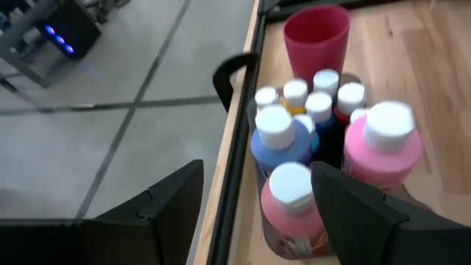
Q: If x-coordinates increased from the right edge toward the left edge, would the blue bottle at pixel (x=280, y=143) have a lower x-coordinate than the white cap at pixel (x=390, y=125)?
A: no
Q: Looking at a see-through print of this image from behind, is the blue bottle at pixel (x=280, y=143) to the right or left of the white cap at pixel (x=390, y=125)?
A: right
Q: In a 180-degree rotated copy of this photo, is the gripper to the right of the pink paint bottle at pixel (x=383, y=151)?
A: yes
